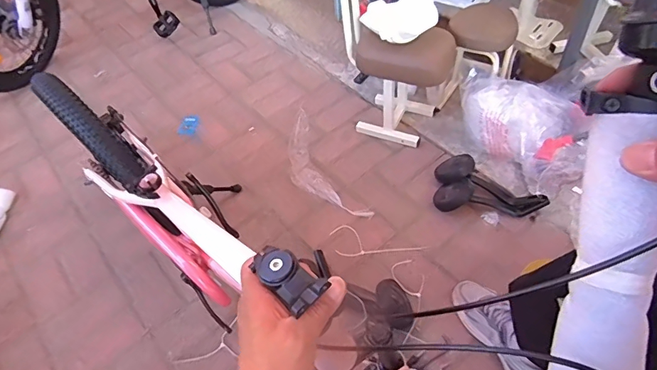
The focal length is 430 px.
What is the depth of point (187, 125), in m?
1.454
